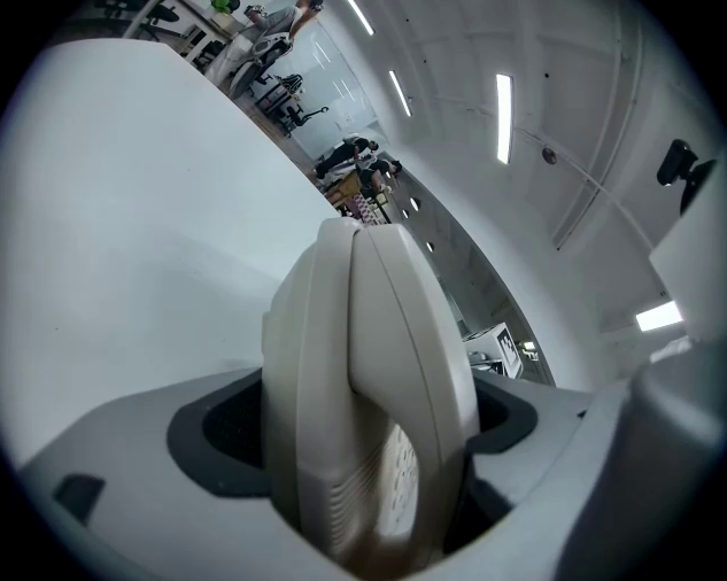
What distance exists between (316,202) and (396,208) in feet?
15.628

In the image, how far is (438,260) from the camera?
3908 millimetres

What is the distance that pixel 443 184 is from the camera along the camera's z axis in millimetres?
3029

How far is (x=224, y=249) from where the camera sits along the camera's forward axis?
0.117m

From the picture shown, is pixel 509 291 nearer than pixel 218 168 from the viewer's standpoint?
No

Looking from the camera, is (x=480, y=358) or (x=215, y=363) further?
(x=480, y=358)

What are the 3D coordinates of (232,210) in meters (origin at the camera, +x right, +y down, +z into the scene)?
(-0.128, -0.078, 0.138)

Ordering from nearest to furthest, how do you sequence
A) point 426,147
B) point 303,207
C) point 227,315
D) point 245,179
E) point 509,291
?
1. point 227,315
2. point 245,179
3. point 303,207
4. point 509,291
5. point 426,147

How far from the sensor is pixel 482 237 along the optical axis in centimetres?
250.2

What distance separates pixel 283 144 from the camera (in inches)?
101.73

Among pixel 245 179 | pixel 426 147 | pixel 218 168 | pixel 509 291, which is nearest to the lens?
pixel 218 168

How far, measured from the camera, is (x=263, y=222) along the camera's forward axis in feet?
0.582

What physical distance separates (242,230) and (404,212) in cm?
487.8

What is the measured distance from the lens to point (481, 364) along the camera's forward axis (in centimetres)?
16.8

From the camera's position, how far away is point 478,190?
2.604 meters

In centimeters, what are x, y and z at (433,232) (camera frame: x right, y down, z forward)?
(168.9, -140.1, 390.7)

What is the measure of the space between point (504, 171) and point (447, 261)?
2.165 meters

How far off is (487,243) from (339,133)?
15.025ft

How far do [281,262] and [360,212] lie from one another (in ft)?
9.265

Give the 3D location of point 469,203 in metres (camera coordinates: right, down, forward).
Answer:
(1.935, -1.591, 2.701)

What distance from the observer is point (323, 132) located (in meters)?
3.536

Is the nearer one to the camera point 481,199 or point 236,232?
point 236,232

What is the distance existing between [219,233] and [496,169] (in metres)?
3.769
